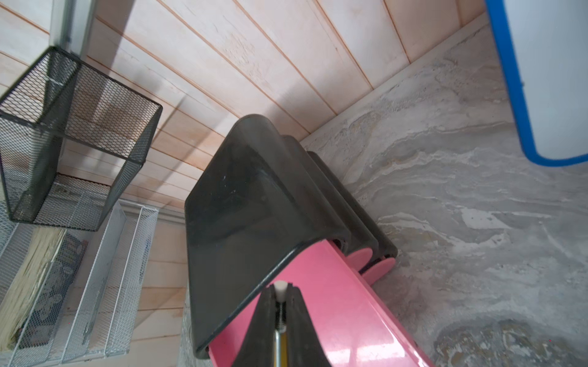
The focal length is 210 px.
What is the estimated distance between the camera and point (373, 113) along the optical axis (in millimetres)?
352

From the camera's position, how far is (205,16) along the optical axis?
289mm

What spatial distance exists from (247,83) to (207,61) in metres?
0.07

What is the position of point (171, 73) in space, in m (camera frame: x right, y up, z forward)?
(-0.188, 0.171, 0.349)

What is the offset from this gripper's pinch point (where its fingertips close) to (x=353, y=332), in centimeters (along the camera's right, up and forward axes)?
(6.1, -7.1, 8.1)

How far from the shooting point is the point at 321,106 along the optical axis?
1.361 ft

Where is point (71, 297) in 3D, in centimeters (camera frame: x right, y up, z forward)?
(-49.3, -25.5, 48.1)

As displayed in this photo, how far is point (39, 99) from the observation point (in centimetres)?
27.5

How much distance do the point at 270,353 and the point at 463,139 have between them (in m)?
0.31

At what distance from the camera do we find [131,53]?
320 mm

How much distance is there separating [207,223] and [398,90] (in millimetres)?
346

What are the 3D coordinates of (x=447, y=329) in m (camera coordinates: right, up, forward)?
(0.172, -0.144, 0.212)

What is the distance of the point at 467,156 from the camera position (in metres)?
0.24

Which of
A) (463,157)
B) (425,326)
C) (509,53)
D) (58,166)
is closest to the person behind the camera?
(509,53)

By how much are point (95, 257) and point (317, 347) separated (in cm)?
64.5

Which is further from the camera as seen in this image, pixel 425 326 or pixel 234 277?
pixel 425 326

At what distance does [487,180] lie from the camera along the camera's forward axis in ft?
0.74

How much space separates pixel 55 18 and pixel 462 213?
1.705 ft

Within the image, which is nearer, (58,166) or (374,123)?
(374,123)

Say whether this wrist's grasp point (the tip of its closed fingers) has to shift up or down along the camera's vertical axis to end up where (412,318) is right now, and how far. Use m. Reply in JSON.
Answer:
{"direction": "down", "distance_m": 0.096}

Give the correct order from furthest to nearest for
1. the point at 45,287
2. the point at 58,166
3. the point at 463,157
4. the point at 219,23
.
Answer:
the point at 58,166, the point at 45,287, the point at 219,23, the point at 463,157

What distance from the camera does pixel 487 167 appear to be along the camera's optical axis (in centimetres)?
22.8

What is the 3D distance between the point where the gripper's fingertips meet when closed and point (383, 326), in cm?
12.1

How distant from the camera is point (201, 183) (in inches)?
11.75

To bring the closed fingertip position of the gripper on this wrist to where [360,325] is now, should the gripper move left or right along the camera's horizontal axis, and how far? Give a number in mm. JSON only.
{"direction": "right", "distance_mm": 66}

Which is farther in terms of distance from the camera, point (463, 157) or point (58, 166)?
point (58, 166)

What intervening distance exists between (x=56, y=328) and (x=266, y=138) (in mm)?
603
